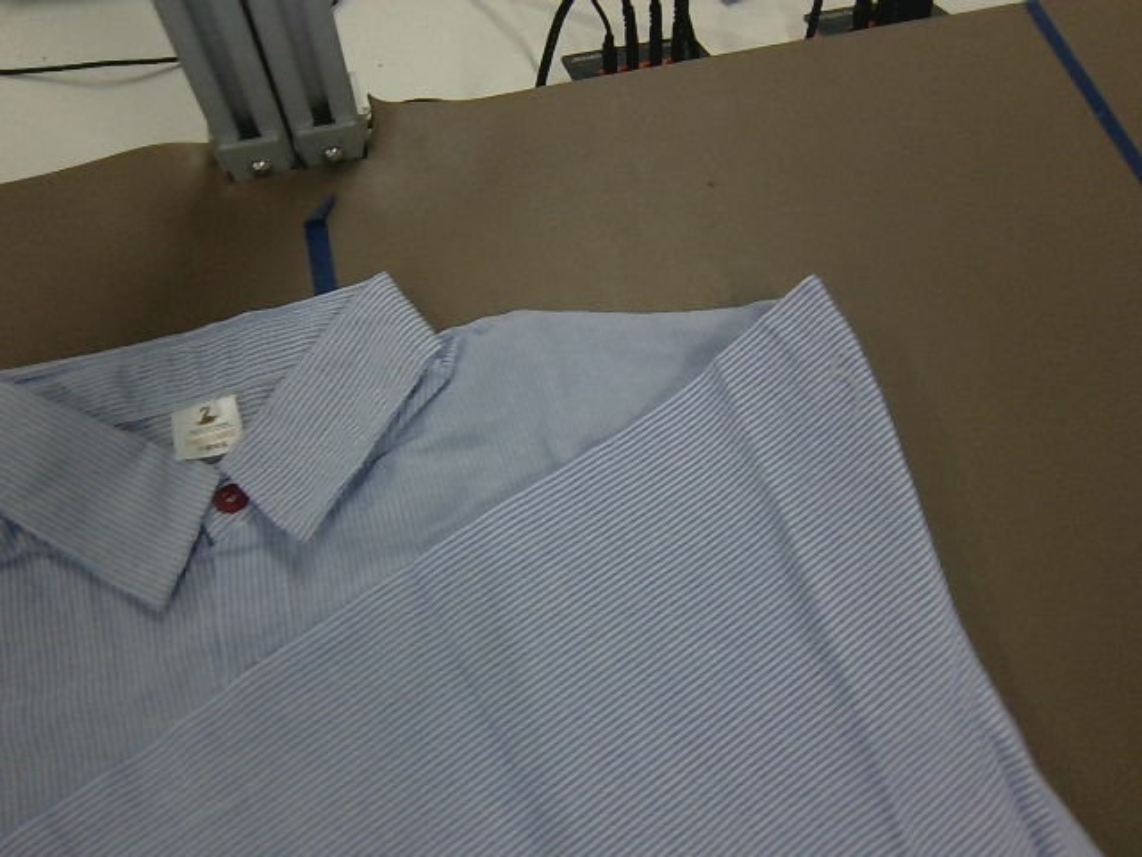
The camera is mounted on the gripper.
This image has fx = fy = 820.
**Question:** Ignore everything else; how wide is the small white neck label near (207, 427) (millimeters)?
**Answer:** I'd say 26 mm.

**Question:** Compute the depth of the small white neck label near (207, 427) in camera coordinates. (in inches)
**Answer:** It's about 13.0 in away.

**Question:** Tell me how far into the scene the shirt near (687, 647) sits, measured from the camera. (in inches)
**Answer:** It's about 11.7 in away.

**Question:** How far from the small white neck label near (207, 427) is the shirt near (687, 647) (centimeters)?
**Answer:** Somewhere around 20.7 cm.

